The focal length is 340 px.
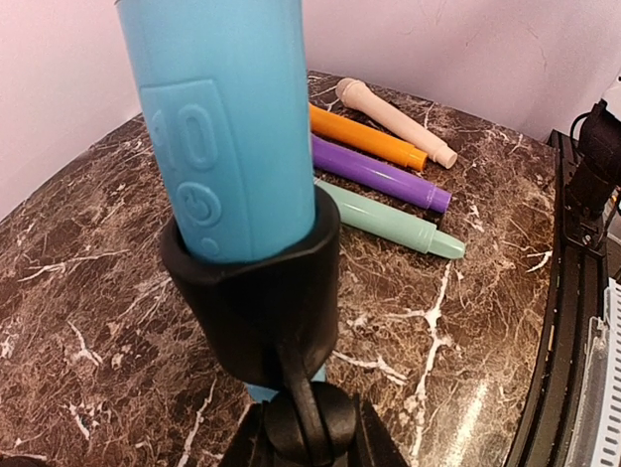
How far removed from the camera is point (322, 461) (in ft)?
0.215

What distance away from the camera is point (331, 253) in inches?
3.10

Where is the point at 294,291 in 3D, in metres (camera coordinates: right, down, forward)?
(-0.004, 0.013, 0.076)

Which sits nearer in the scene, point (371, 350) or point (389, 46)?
point (371, 350)

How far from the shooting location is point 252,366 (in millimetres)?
86

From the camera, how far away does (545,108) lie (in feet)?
1.661

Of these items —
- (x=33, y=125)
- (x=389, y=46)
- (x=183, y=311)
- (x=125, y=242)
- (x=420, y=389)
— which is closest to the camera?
(x=420, y=389)

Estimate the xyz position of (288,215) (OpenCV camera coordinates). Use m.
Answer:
(-0.005, -0.004, 0.071)

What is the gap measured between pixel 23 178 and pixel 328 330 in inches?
23.90

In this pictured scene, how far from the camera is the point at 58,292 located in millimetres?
306

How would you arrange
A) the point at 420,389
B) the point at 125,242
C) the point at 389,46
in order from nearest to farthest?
the point at 420,389
the point at 125,242
the point at 389,46

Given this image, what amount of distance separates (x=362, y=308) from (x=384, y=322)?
24mm

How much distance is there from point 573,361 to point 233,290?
33.8cm

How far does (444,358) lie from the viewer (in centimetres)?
26.2

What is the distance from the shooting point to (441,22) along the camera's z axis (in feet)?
1.687

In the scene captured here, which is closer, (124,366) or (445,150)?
(124,366)

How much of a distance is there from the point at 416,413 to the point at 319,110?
1.287ft

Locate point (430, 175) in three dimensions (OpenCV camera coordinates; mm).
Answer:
(156, -75, 421)

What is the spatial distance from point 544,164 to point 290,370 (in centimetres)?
54.3

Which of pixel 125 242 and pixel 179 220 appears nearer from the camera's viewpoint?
pixel 179 220

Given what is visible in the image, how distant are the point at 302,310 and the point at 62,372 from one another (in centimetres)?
31.2

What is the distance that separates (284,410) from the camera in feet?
0.248

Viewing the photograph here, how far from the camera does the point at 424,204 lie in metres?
0.365
